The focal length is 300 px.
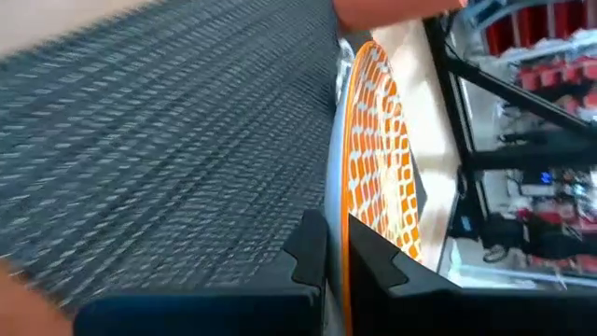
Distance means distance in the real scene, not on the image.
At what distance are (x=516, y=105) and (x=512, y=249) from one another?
0.403 m

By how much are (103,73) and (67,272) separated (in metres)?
0.092

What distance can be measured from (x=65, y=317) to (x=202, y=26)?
16.8cm

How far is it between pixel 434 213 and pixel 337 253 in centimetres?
47.2

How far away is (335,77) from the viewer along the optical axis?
296 millimetres

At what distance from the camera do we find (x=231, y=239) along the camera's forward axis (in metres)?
0.195

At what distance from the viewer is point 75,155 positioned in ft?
0.438

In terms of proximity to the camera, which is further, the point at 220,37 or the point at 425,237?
the point at 425,237

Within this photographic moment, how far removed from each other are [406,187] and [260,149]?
0.103 metres

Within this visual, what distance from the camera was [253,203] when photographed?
0.210 meters

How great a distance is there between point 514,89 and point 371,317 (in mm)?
585

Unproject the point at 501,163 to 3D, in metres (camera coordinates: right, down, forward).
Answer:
(0.401, -0.014, 0.598)

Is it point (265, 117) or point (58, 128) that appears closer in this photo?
point (58, 128)

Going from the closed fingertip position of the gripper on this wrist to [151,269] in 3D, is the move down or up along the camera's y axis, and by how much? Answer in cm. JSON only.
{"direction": "down", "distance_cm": 3.2}

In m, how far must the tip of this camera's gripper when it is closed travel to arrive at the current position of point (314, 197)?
0.152

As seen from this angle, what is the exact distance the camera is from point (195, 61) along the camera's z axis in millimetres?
181

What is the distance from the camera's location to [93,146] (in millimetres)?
139

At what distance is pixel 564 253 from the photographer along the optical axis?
0.648 metres

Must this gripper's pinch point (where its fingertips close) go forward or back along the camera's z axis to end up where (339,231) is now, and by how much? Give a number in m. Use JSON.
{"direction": "back", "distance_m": 0.024}

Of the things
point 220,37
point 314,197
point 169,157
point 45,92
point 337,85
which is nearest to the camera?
point 45,92

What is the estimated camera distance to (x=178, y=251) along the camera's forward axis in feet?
0.550

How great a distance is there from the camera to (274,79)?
23.3cm

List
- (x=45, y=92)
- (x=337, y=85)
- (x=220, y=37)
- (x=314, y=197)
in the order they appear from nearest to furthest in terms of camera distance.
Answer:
(x=45, y=92) → (x=220, y=37) → (x=314, y=197) → (x=337, y=85)

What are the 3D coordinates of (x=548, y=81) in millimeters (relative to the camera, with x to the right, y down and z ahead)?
(3375, -1214, 4076)

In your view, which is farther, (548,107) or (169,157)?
(548,107)

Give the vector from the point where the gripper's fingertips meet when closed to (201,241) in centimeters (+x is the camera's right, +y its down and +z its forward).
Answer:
(-6.9, 2.3, 6.9)

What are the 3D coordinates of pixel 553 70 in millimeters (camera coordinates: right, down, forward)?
(3377, -1338, 3990)
